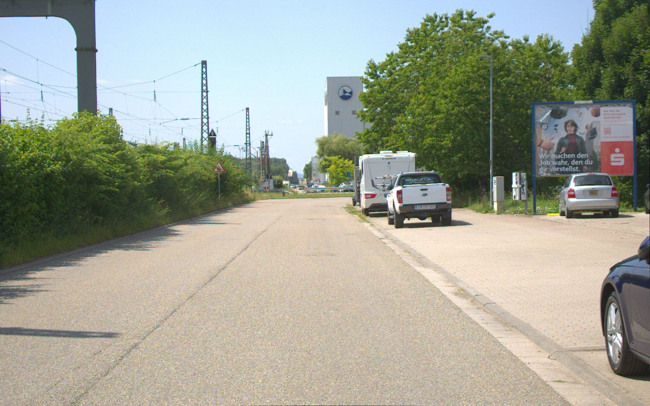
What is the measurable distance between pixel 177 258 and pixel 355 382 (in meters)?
14.3

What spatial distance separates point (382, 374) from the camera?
30.2 ft

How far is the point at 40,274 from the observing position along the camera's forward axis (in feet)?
60.6

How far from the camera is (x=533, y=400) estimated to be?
8176 millimetres

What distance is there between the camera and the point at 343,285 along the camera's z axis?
55.5ft

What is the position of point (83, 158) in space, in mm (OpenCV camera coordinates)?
(-5415, -900, 26196)

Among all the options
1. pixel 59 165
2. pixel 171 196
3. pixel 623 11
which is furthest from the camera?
pixel 623 11

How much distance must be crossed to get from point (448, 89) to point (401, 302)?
43.2 meters

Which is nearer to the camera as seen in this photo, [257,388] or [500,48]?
[257,388]

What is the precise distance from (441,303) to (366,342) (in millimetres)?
3698

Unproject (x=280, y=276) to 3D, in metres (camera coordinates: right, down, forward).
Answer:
(-0.68, 1.23, 18.54)

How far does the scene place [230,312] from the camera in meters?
13.4

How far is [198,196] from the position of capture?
48815mm

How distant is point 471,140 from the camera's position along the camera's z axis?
55.9 m

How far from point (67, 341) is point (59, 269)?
9058 millimetres

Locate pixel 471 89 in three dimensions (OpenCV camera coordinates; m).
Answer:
(7.06, -5.16, 55.04)

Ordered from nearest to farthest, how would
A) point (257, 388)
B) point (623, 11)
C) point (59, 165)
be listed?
point (257, 388), point (59, 165), point (623, 11)

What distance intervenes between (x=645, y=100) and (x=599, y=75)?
25.4 feet

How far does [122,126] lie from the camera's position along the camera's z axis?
33.2m

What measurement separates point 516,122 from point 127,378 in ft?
165

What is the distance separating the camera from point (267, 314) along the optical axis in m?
13.1

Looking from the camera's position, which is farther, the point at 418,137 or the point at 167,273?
the point at 418,137

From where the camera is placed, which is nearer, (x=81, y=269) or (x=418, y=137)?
(x=81, y=269)
